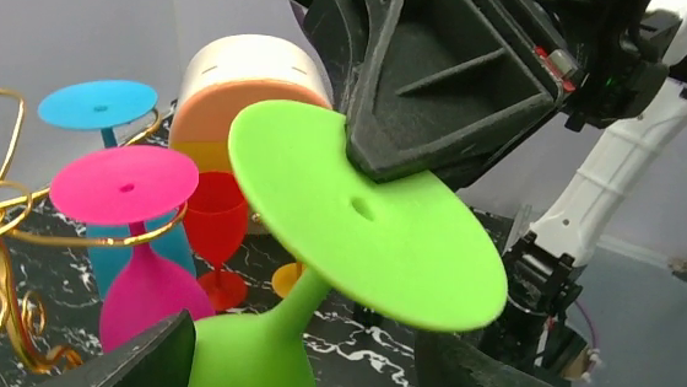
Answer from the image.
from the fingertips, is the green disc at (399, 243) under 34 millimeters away No
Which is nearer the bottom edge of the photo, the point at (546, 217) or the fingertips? The fingertips are closer to the bottom edge than the point at (546, 217).
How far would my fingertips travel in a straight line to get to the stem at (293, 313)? My estimate: 0.02 meters.
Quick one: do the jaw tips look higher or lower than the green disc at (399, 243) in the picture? In the picture, the jaw tips appear lower than the green disc at (399, 243).
